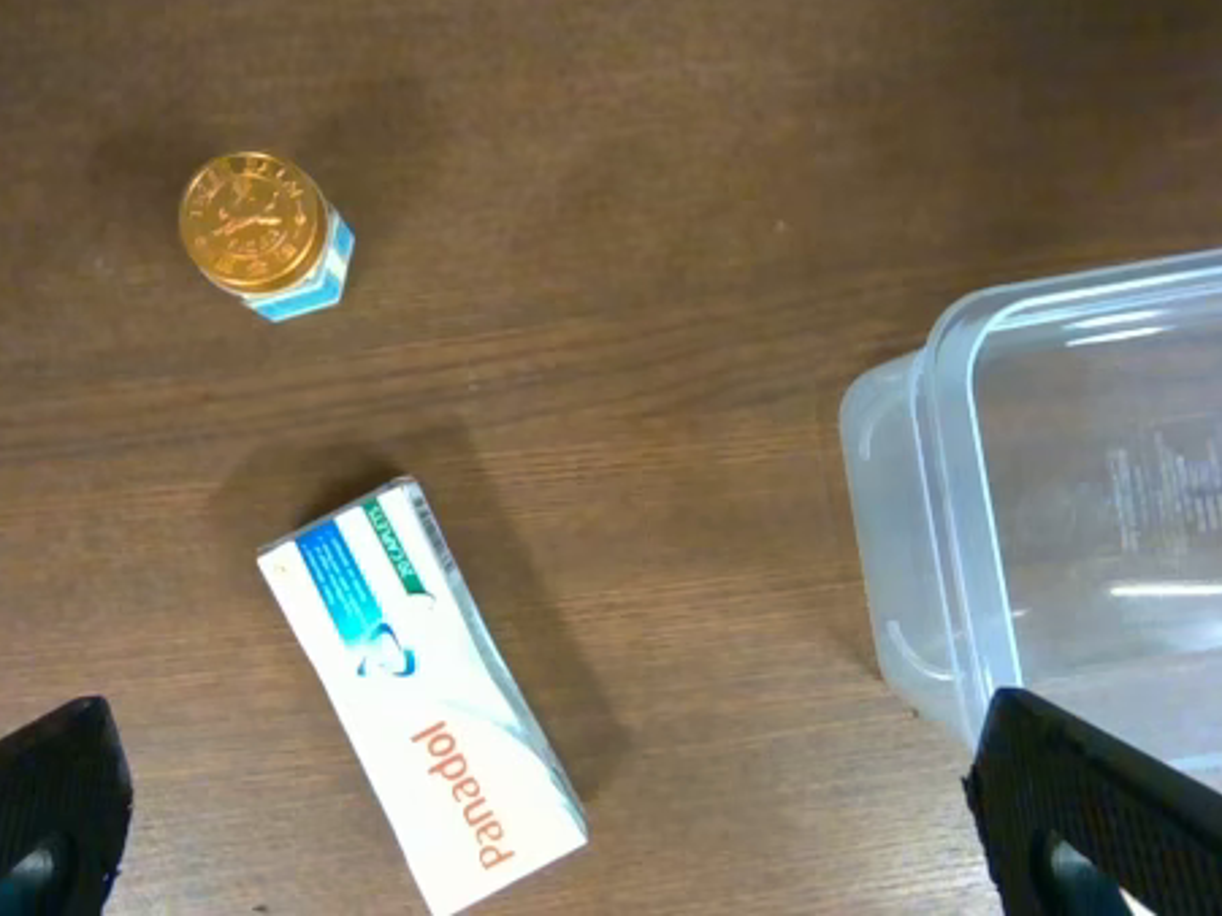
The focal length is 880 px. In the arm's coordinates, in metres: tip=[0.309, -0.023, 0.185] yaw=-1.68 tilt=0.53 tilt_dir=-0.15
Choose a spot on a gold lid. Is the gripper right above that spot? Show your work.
Gold lid: pixel (258, 226)
Where the gripper would land: (540, 576)
Error right in the picture ≈ -0.079 m
Error up in the picture ≈ 0.099 m
Picture right, in the arm's axes = (cos(yaw), sin(yaw)) = (cos(-1.68), sin(-1.68)) = (-0.109, -0.994)
Picture up, in the arm's axes = (-sin(yaw), cos(yaw)) = (0.994, -0.109)
Move = error right × picture right + error up × picture up = -0.079 × (-0.109, -0.994) + 0.099 × (0.994, -0.109) = (0.107, 0.068) m
New position = tip + move = (0.309, -0.023) + (0.107, 0.068) = (0.416, 0.045) m
Length of the move = √(0.107² + 0.068²) = 0.127 m
Lined up (within 0.02 m)? 0.127 ≥ 0.02, so no
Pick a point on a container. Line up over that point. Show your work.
Container: pixel (1136, 445)
Where the gripper would land: (540, 576)
Error right in the picture ≈ 0.203 m
Error up in the picture ≈ 0.045 m
Picture right, in the arm's axes = (cos(yaw), sin(yaw)) = (cos(-1.68), sin(-1.68)) = (-0.109, -0.994)
Picture up, in the arm's axes = (-sin(yaw), cos(yaw)) = (0.994, -0.109)
Move = error right × picture right + error up × picture up = 0.203 × (-0.109, -0.994) + 0.045 × (0.994, -0.109) = (0.023, -0.207) m
New position = tip + move = (0.309, -0.023) + (0.023, -0.207) = (0.332, -0.230) m
Length of the move = √(0.023² + (-0.207)²) = 0.208 m
Lined up before moving (within 0.02 m)? 0.208 ≥ 0.02, so no
